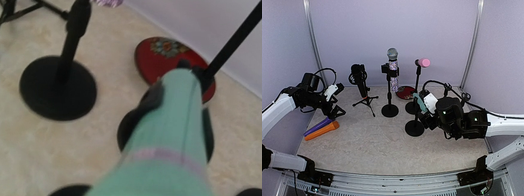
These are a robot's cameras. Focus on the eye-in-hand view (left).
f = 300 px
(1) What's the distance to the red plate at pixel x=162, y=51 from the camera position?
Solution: 56.1 cm
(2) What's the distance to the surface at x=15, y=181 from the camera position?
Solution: 32.8 cm
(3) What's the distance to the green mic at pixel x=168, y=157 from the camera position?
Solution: 8.9 cm
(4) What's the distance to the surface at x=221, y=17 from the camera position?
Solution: 57.8 cm
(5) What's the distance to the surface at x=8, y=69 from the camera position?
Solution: 42.3 cm
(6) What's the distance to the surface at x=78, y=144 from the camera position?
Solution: 38.8 cm
